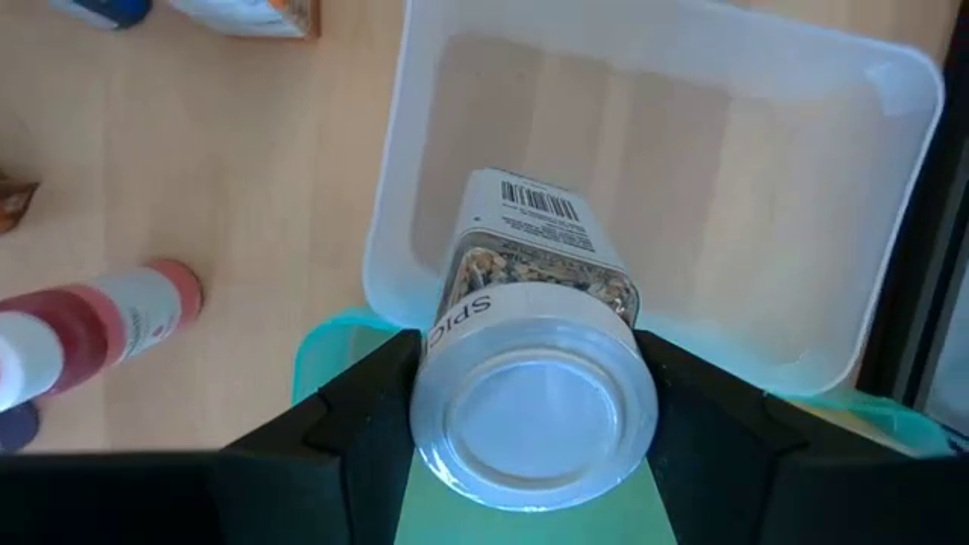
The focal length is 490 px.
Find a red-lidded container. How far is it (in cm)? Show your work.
Location: (76, 326)
Edge pixels: (81, 283), (106, 367)
Apparent size = sqrt((106 - 81)^2 + (367 - 283)^2) = 88 px
True size: about 3.1 cm
Distance = focal length * true size / apparent size = 490 * 3.1 / 88 = 17.3 cm
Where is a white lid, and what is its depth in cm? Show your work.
Location: (533, 403)
Edge pixels: (414, 396), (654, 396)
Apparent size = 654 - 414 = 240 px
True size: about 4.2 cm
Distance = focal length * true size / apparent size = 490 * 4.2 / 240 = 8.6 cm
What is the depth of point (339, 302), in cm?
23.7
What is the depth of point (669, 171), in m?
0.234
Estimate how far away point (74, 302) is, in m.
0.164
